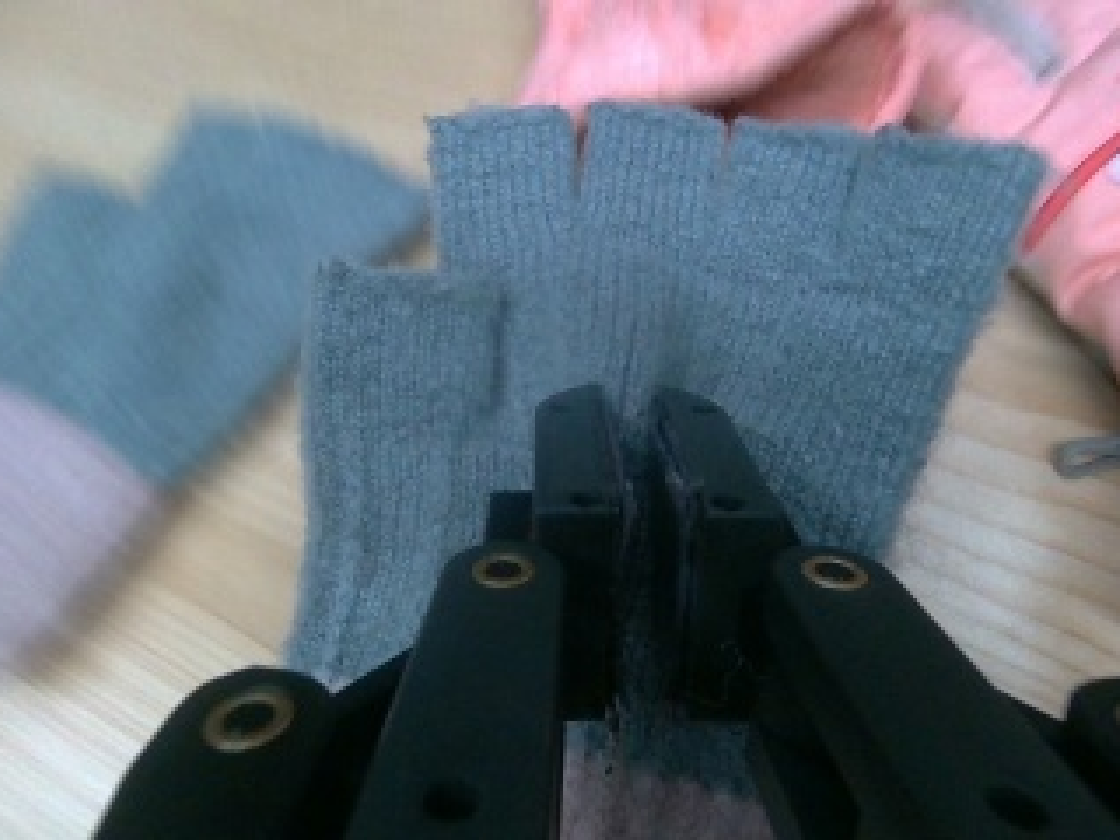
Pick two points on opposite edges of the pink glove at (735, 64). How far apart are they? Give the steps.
Physical span ≈ 9.1 cm
Edge pixels: (533, 64), (918, 64)
Span in the image = 918 − 533 = 385 px
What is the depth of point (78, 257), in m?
0.206
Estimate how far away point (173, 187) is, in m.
0.216
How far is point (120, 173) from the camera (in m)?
0.234
